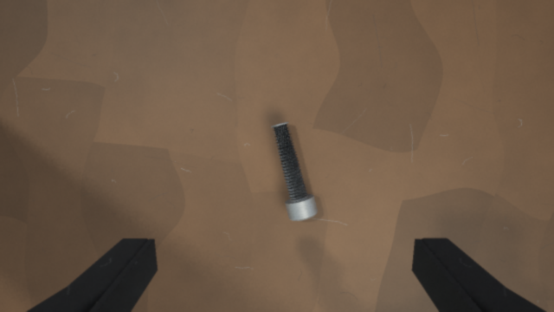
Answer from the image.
Question: distance from camera to the bolt at (294,181)? (in cm)
Answer: Close to 20.4 centimeters.

Question: Looking at this photo, what's the depth of point (37,277)? (in cm)
Answer: Roughly 22.8 centimeters from the viewpoint.

Question: How far apart are point (37,277) and the bolt at (294,181) in real space, point to point? (in cm)
Answer: About 18.9 centimeters.

Question: How far from the camera would you say point (4,283) is? (in cm)
Answer: About 22.9 centimeters from the camera.

Question: Compute the norm of the vector from point (517,184) to point (4,283). (in cm)
Answer: Approximately 34.8 centimeters.

Question: Taking 30 centimeters as the threshold, is point (158,2) beyond it from the camera? (yes/no)
Answer: No.

Question: Length of the straight line joining point (215,283) and point (158,2)? (in cm)
Answer: ~18.6 centimeters

Question: what's the real distance point (383,114) to point (303,272)
(in cm)
Answer: About 11.6 centimeters.

